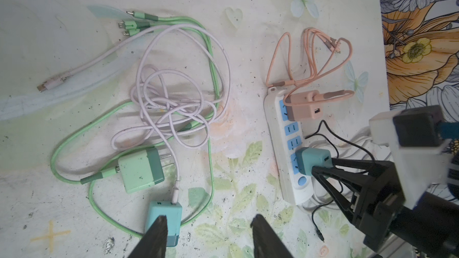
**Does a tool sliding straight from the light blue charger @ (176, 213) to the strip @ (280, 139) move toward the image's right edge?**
yes

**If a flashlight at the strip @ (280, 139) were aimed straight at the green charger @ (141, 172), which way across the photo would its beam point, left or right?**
left

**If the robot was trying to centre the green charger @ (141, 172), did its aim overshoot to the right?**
yes

